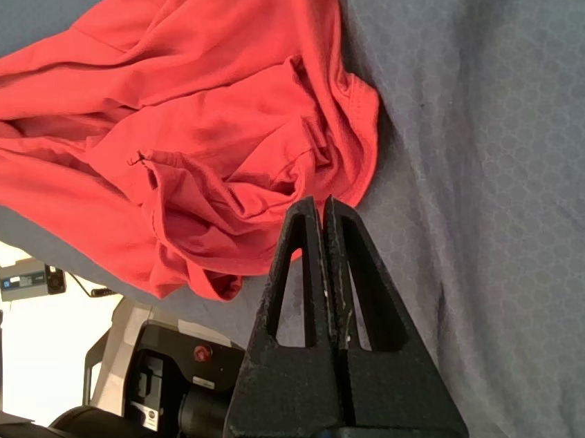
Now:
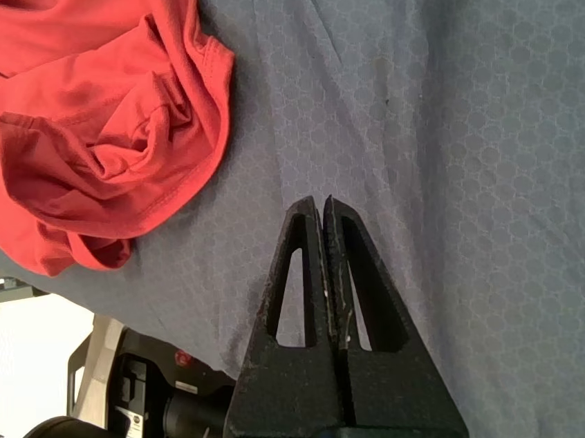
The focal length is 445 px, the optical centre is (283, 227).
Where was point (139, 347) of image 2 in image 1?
[157, 342]
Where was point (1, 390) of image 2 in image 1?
[9, 388]
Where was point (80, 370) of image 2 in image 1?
[97, 365]
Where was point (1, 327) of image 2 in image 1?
[12, 324]
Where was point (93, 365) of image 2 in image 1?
[111, 360]
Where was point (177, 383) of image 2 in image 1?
[194, 378]
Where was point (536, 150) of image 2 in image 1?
[563, 149]
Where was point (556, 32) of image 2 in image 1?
[583, 48]
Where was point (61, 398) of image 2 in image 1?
[76, 392]
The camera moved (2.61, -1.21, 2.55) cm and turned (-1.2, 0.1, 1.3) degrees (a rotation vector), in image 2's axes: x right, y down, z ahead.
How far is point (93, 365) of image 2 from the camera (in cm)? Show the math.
Same point in image 1: (111, 360)
Lens distortion: small
With the camera's turn undone = (111, 360) rotated by (1.2, -0.1, -1.3) degrees = (114, 354)
Parallax in x = 114 − 93 = 21 px
Pixels from centre = 114 − 283 = -169 px
Depth = (focal length × move right − pixels from centre × move ahead) / parallax = (445 × 2.61 − (-169) × 2.55) / 21 = (1161.45 − (-430.95)) / 21 = 1592.4 / 21 = 75.8 cm
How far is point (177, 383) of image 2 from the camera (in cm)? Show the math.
Same point in image 1: (194, 378)
Lens distortion: small
With the camera's turn undone = (194, 378) rotated by (1.2, -0.1, -1.3) degrees = (197, 370)
Parallax in x = 197 − 177 = 20 px
Pixels from centre = 197 − 283 = -86 px
Depth = (focal length × move right − pixels from centre × move ahead) / parallax = (445 × 2.61 − (-86) × 2.55) / 20 = (1161.45 − (-219.3)) / 20 = 1380.75 / 20 = 69.0 cm
